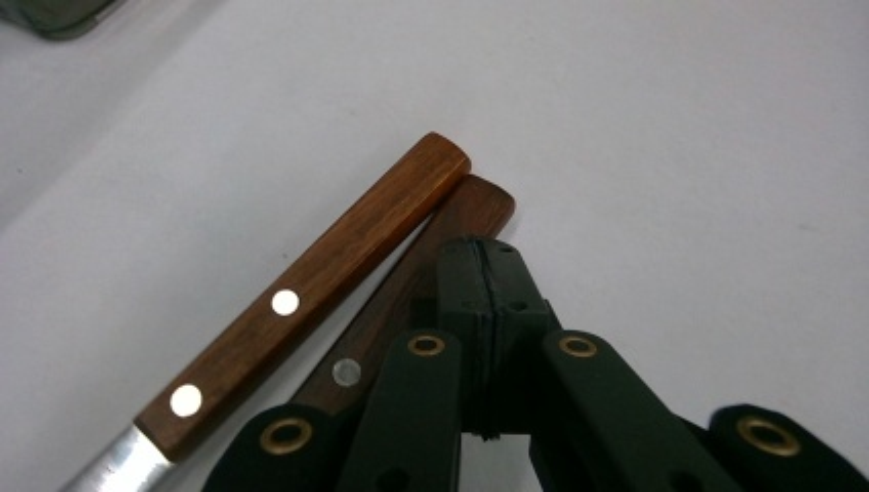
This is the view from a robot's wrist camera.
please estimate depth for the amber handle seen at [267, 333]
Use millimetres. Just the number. 98
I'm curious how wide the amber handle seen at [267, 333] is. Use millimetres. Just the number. 14
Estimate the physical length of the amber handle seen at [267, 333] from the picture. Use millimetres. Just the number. 89
